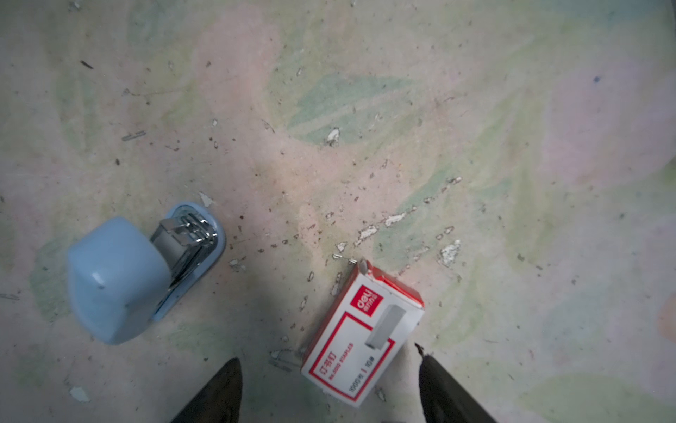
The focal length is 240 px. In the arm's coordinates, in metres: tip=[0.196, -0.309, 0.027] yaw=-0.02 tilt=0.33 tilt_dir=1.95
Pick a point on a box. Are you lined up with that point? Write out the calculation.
Box: pixel (362, 341)
Going straight down, the gripper lands at: (328, 355)
Error right in the picture ~ 0.015 m
Error up in the picture ~ 0.007 m
Picture right, in the arm's axes = (cos(yaw), sin(yaw)) = (cos(-0.02), sin(-0.02)) = (1.000, -0.020)
Picture up, in the arm's axes = (-sin(yaw), cos(yaw)) = (0.020, 1.000)
Move = error right * picture right + error up * picture up = 0.015 * (1.000, -0.020) + 0.007 * (0.020, 1.000) = (0.015, 0.007) m
New position = tip + move = (0.196, -0.309) + (0.015, 0.007) = (0.211, -0.302) m
Length of the move = sqrt(0.015**2 + 0.007**2) = 0.017 m
Lined up (within 0.02 m)? 0.017 < 0.02, so yes
